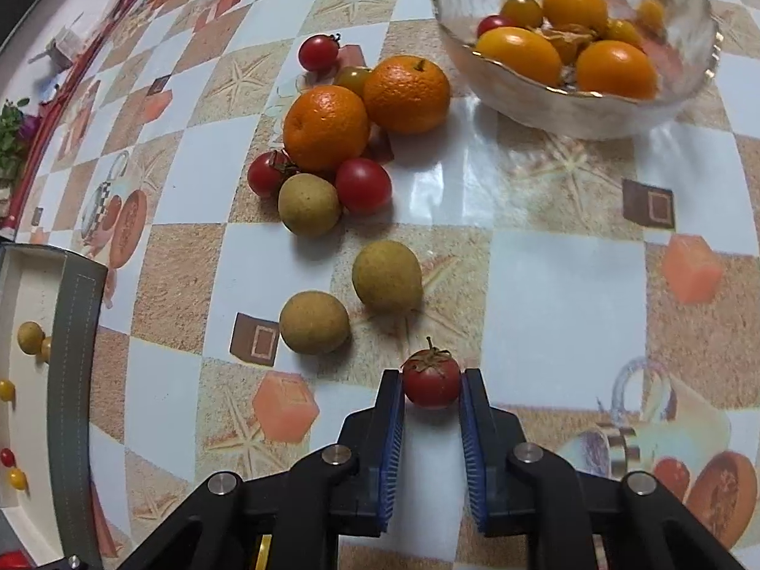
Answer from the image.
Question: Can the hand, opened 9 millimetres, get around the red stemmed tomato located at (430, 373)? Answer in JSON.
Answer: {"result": false}

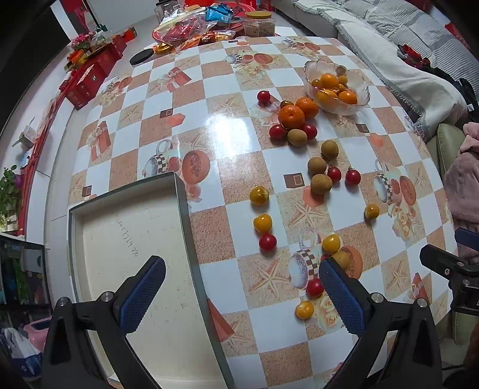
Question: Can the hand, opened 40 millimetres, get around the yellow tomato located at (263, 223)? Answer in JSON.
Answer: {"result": true}

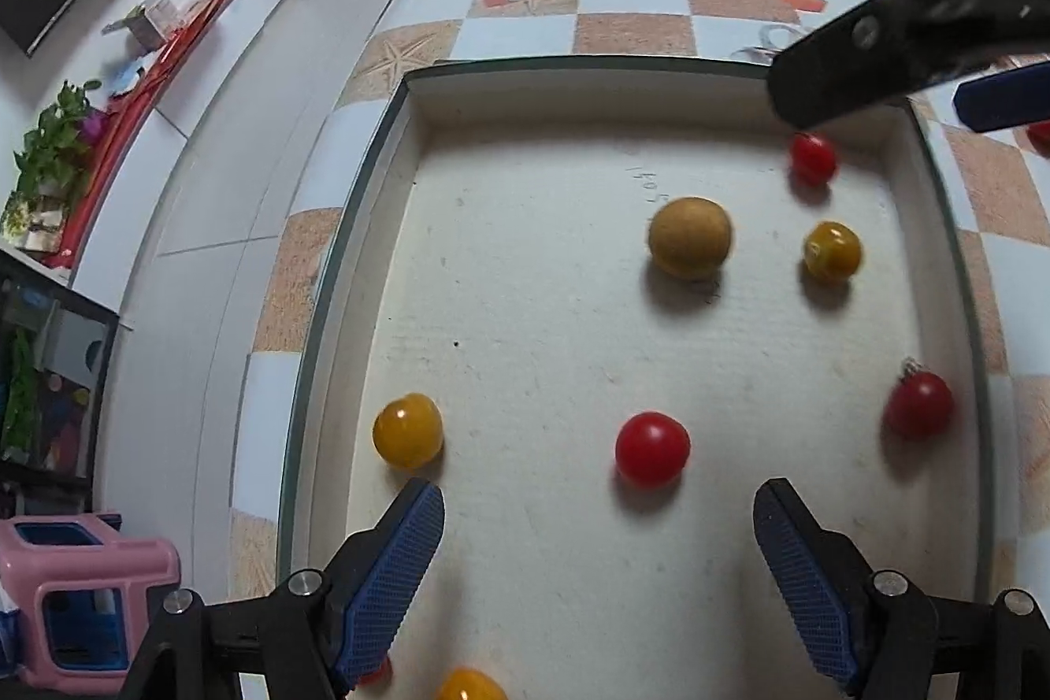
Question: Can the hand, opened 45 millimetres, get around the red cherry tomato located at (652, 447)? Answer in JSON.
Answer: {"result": true}

